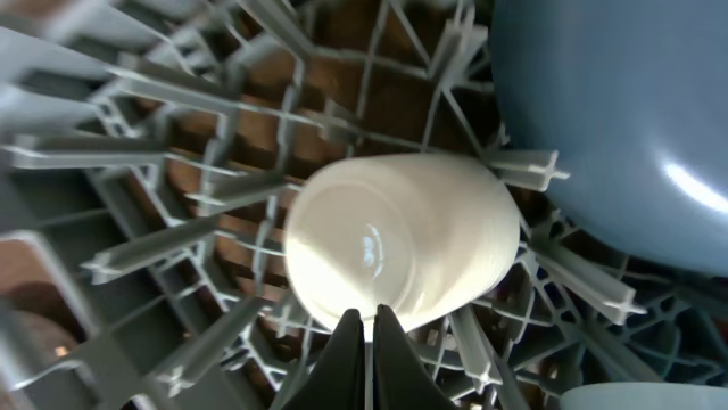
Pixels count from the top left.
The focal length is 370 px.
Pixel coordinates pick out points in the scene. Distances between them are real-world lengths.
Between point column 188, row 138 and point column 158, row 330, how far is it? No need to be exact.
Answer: 5 in
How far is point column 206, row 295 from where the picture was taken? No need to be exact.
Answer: 9 in
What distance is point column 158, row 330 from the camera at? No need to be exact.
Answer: 8 in
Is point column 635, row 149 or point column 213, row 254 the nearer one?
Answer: Point column 635, row 149
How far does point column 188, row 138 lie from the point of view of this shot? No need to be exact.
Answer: 9 in
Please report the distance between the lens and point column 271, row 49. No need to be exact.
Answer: 8 in
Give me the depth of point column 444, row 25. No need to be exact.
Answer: 8 in
